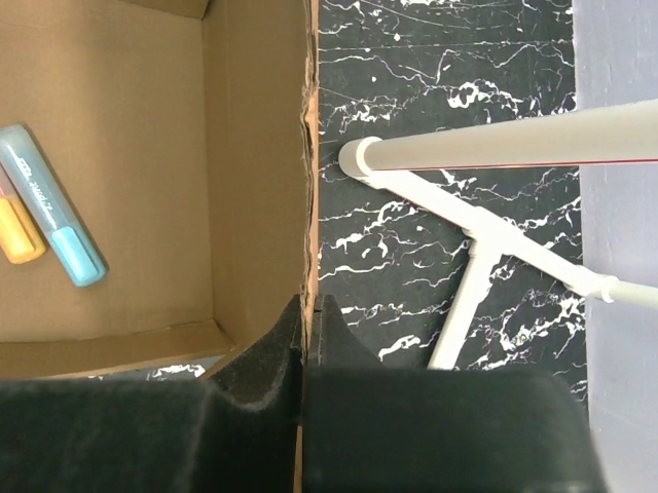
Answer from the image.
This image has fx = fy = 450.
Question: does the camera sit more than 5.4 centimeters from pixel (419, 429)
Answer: no

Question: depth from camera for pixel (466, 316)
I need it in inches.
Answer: Around 19 inches.

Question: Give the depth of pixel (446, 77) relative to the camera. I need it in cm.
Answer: That's 46 centimeters.

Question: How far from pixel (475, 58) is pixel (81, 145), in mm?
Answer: 389 millimeters or so.

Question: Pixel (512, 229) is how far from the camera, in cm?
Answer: That's 49 centimeters.

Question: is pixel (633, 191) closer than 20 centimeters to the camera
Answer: no

